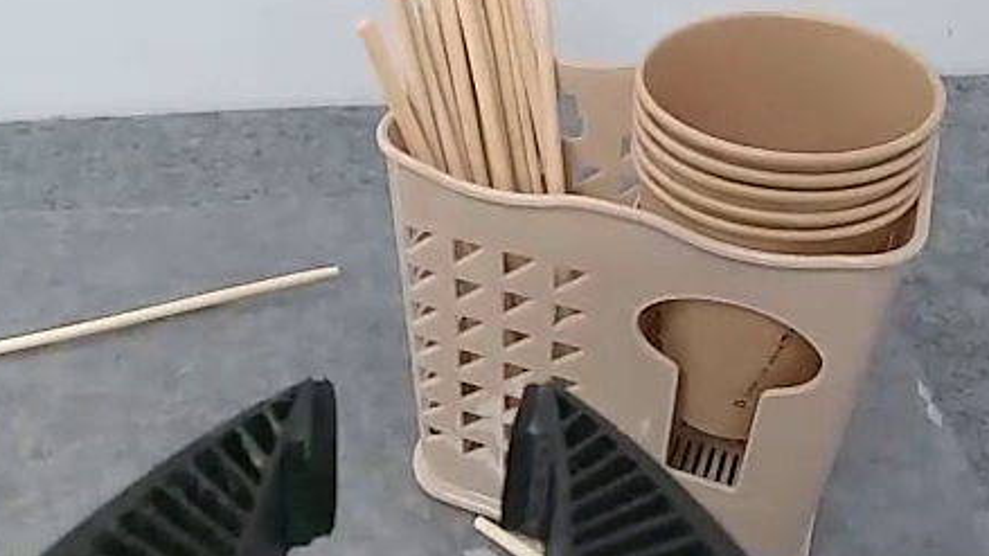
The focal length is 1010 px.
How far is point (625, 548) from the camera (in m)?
0.097
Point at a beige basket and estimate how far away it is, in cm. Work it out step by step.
Position in the image: (528, 287)
Opposite edges: (396, 241), (859, 385)
Apparent span = √((859 − 396)² + (385 − 241)²) = 485 px
Actual span ≈ 13.5 cm
Distance = focal length × actual span / apparent span = 1010 × 13.5 / 485 = 28.1 cm
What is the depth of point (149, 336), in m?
0.452
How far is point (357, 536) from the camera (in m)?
0.370
